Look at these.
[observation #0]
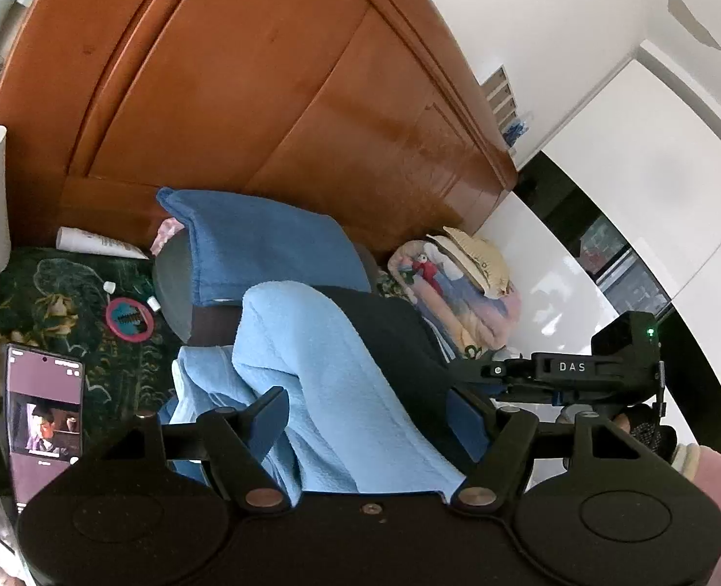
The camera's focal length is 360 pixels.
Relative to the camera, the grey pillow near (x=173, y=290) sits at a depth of 0.437 metres.
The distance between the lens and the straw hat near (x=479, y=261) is 1.091 metres.
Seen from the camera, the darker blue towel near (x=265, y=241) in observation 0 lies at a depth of 0.496 metres.
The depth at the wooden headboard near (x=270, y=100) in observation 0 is 0.442 metres.
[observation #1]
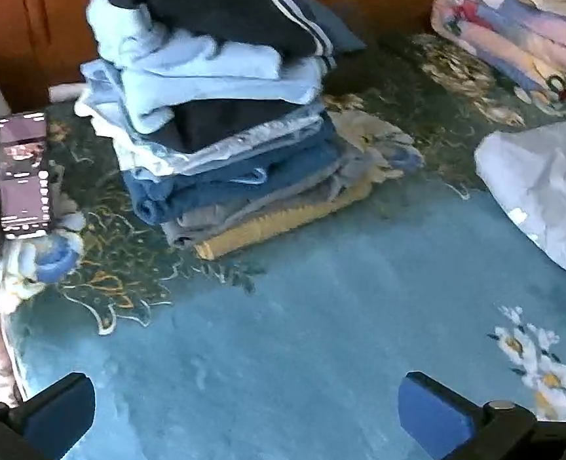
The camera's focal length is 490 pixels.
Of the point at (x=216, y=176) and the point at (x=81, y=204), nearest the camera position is the point at (x=216, y=176).
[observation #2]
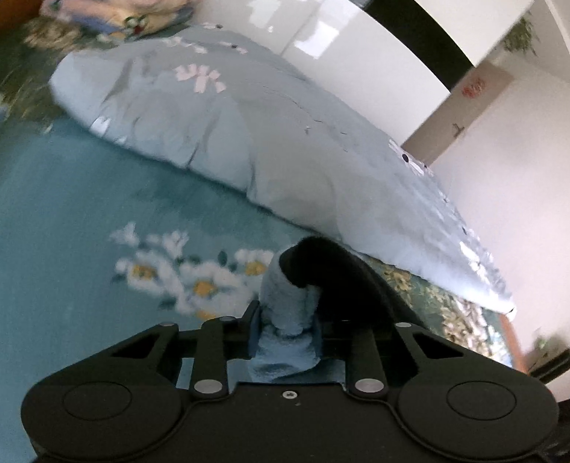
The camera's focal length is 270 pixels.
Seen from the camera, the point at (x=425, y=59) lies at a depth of 1.320 metres.
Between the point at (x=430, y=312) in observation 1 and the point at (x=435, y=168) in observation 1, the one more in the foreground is the point at (x=430, y=312) in observation 1.
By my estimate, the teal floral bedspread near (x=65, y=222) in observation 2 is 0.216 metres from the camera.
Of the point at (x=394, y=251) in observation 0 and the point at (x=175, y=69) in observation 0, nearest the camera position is the point at (x=175, y=69) in observation 0.
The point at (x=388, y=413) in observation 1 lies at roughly 0.454 metres from the camera.
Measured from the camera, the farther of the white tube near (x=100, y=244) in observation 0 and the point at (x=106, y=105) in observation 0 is the white tube near (x=100, y=244) in observation 0.
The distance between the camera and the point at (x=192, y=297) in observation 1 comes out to 0.533 metres.
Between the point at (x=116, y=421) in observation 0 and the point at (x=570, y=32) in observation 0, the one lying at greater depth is the point at (x=570, y=32) in observation 0.
